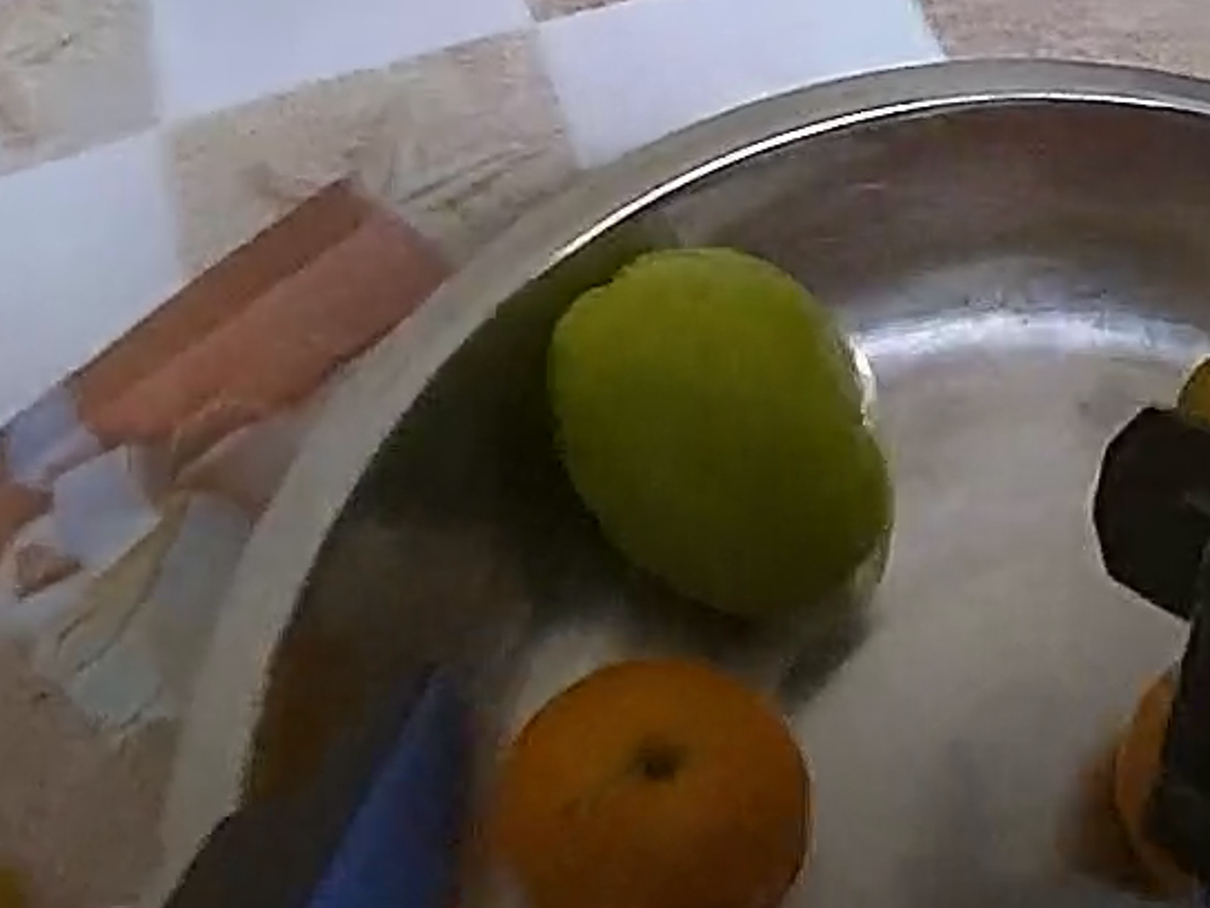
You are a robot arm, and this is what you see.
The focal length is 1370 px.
Question: To grasp the green fruit at column 712, row 403, what opening width is needed?
Answer: 0.038m.

Question: What's the distance from my viewpoint to the green fruit at column 712, row 403?
Answer: 0.160m.

Question: Let me know the depth of the steel bowl at column 1033, row 243.
Answer: 0.207m.

